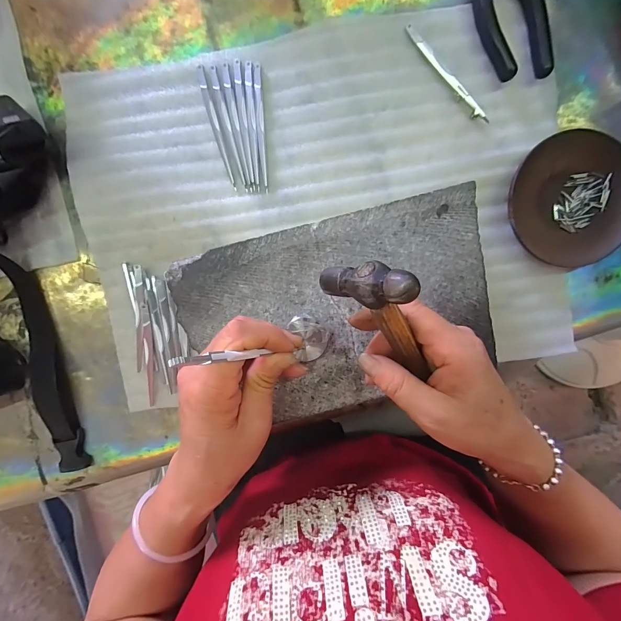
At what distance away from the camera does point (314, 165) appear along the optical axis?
0.976 feet

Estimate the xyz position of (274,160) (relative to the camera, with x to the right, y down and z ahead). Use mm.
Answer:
(-33, -137, 297)

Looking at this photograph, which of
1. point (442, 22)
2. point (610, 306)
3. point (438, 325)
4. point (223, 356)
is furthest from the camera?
point (610, 306)

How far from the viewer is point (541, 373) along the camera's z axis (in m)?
0.890

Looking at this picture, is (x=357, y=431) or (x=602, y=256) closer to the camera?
(x=602, y=256)

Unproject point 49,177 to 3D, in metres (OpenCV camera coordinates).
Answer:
(-0.240, -0.122, 0.297)

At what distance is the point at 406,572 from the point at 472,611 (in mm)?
37

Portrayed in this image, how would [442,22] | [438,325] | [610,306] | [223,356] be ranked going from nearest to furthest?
[223,356]
[438,325]
[442,22]
[610,306]

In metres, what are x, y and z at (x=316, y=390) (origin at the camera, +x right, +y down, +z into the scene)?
(0.005, 0.066, 0.264)

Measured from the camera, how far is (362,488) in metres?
0.249

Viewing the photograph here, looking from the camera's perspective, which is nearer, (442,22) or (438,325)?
(438,325)

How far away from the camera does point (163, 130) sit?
29.6 cm

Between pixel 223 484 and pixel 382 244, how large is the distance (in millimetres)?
202

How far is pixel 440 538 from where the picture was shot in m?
0.205

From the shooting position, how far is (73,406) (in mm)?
317

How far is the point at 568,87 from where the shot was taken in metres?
0.295

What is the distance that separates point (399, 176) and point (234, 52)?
184 millimetres

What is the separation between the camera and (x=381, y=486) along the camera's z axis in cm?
25.0

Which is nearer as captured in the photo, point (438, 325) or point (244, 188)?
point (438, 325)

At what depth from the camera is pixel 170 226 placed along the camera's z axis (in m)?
0.299

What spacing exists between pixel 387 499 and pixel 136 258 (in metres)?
0.300

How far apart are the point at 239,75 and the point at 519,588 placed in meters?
0.426

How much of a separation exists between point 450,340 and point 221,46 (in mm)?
316
